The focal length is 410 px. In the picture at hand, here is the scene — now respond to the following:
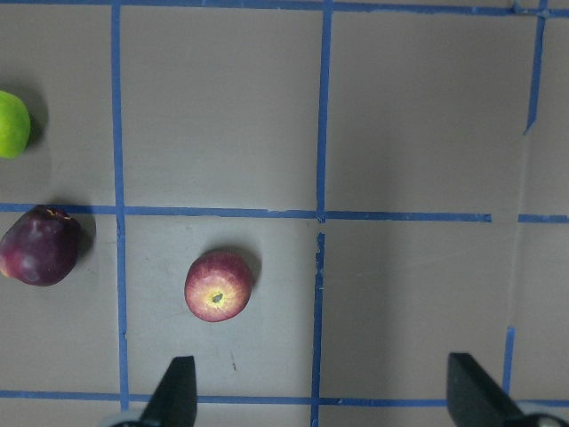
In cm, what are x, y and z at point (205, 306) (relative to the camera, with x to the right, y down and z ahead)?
(-8.7, 9.8, 44.1)

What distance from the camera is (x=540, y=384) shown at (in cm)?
52.0

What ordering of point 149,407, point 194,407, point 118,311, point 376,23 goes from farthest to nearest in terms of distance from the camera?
point 118,311, point 376,23, point 194,407, point 149,407

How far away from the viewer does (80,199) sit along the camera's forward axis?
492mm

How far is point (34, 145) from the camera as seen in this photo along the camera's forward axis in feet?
1.59

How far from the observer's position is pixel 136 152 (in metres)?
0.48

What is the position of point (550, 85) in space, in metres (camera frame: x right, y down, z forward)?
(0.305, -0.150, 0.475)

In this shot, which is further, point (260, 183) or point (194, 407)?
point (260, 183)

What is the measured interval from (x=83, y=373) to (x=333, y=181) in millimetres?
394

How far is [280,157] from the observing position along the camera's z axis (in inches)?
19.12

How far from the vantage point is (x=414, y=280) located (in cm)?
50.3

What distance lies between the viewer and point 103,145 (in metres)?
0.48

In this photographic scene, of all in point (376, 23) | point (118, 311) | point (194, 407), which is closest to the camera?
point (194, 407)

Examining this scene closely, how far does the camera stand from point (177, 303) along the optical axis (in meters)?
0.51

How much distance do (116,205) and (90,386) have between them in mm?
234

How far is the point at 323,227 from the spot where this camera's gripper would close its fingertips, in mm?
340

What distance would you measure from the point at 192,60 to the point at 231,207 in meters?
0.17

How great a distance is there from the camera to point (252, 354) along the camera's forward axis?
51.5 centimetres

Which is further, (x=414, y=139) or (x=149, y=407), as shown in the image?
(x=414, y=139)

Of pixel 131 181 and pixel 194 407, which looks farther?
pixel 131 181

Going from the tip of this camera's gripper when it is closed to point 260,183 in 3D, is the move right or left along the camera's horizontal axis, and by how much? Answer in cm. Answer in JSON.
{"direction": "left", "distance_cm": 4.4}

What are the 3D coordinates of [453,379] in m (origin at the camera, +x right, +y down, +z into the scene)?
(0.056, 0.055, 0.139)

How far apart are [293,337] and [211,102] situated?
0.30 m

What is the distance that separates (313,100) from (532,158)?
0.878 ft

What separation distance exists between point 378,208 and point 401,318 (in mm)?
139

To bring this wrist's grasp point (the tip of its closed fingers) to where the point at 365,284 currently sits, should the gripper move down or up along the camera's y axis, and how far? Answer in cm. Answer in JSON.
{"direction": "down", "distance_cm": 2.7}

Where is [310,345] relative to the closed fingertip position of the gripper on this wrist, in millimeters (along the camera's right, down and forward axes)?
(17, 105, 353)
